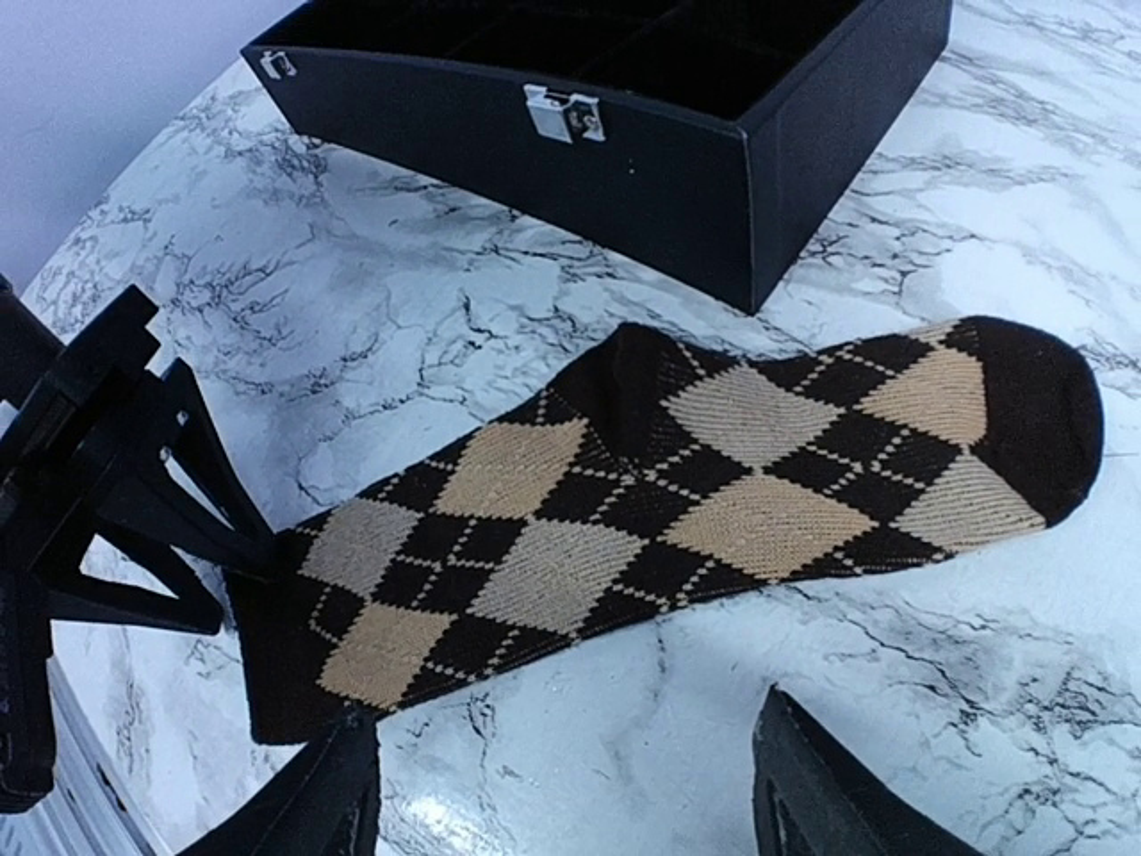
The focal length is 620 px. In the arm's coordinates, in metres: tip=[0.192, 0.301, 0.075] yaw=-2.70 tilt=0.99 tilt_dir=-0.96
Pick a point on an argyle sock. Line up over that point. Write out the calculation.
Argyle sock: pixel (674, 473)
Spot straight below the gripper: (624, 737)
Gap right in the image ≈ 0.019 m
Gap up in the image ≈ 0.072 m
Image right, in the arm's axes = (cos(yaw), sin(yaw)) = (cos(-2.70), sin(-2.70)) = (-0.904, -0.427)
Image up, in the arm's axes = (-sin(yaw), cos(yaw)) = (0.427, -0.904)
Move = gap right · image right + gap up · image up = 0.019 · (-0.904, -0.427) + 0.072 · (0.427, -0.904) = (0.014, -0.073) m
Goal = tip + move = (0.192, 0.301) + (0.014, -0.073) = (0.206, 0.228) m
Length of the move = √(0.014² + (-0.073)²) = 0.074 m
Lined up to begin with (within 0.02 m)? 0.074 ≥ 0.02, so no
